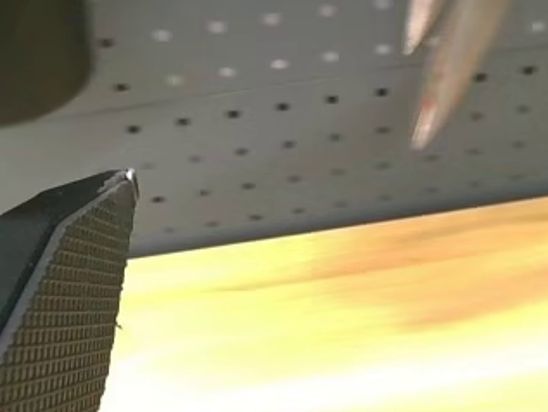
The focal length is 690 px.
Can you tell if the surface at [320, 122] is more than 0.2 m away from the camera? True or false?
True.
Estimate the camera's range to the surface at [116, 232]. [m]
That's 0.099 m.
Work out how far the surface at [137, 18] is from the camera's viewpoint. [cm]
28.1 cm or so.
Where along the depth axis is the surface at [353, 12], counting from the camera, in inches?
Roughly 11.2 in.
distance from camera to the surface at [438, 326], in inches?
Somewhere near 12.8 in.
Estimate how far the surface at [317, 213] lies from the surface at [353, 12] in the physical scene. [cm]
Close to 12.5 cm.
